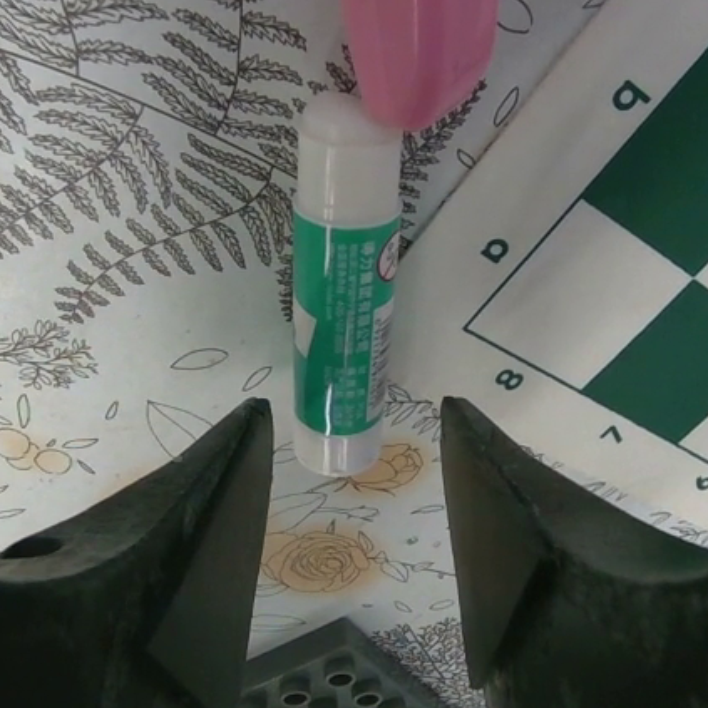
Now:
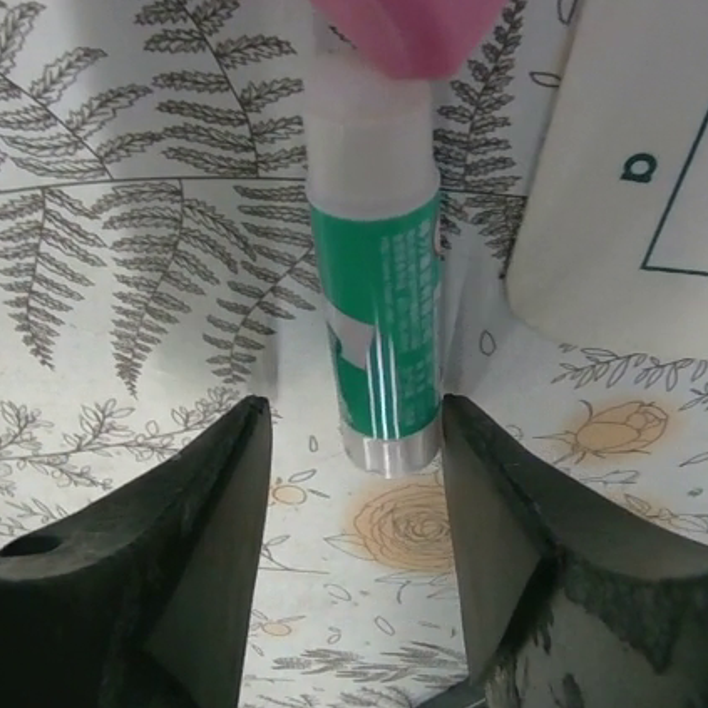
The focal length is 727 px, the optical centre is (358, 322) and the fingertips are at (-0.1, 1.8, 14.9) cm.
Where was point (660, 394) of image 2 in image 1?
[426, 442]
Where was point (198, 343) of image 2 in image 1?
[58, 268]
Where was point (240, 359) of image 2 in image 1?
[92, 298]
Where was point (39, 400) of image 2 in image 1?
out of view
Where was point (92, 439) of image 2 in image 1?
out of view
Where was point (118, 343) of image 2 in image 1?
out of view
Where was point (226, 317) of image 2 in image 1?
[105, 252]
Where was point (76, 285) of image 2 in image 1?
out of view
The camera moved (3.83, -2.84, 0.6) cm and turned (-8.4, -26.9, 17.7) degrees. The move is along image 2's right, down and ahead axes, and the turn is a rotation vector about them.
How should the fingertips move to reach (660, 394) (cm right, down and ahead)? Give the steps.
Same point in image 1: (426, 442)
Lens distortion: small
Without the rotation = (426, 442) rotated by (8.4, 26.9, -17.7) degrees = (832, 256)
Parallax in x = 832 − 660 = 172 px
Pixels from centre = 832 − 358 = 474 px
Depth = (focal length × move right − pixels from centre × move ahead) / parallax = (727 × 3.83 − 474 × 0.6) / 172 = (2784.41 − 284.4) / 172 = 2500.01 / 172 = 14.5 cm
Right of the camera = (x − centre x) × depth / focal length = (660 − 358) × 14.5 / 727 = 6.0 cm
Down from the camera = (y − centre y) × depth / focal length = (394 − 322) × 14.5 / 727 = 1.4 cm
From the fingertips = (right, down, depth) − fingertips = (6.0, 1.4, 14.5) − (-0.1, 1.8, 14.9) = (6.1, -0.4, -0.4) cm
Between the fingers? no
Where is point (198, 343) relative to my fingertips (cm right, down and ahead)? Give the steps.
Same point in image 1: (58, 268)
Lens distortion: small
Without the rotation = (58, 268) rotated by (8.4, 26.9, -17.7) degrees = (391, 205)
Parallax in x = 391 − 198 = 193 px
Pixels from centre = 391 − 358 = 33 px
Depth = (focal length × move right − pixels from centre × move ahead) / parallax = (727 × 3.83 − 33 × 0.6) / 193 = (2784.41 − 19.8) / 193 = 2764.61 / 193 = 14.3 cm
Right of the camera = (x − centre x) × depth / focal length = (198 − 358) × 14.3 / 727 = -3.1 cm
Down from the camera = (y − centre y) × depth / focal length = (343 − 322) × 14.3 / 727 = 0.4 cm
From the fingertips = (right, down, depth) − fingertips = (-3.1, 0.4, 14.3) − (-0.1, 1.8, 14.9) = (-3.0, -1.4, -0.6) cm
Between the fingers? maybe
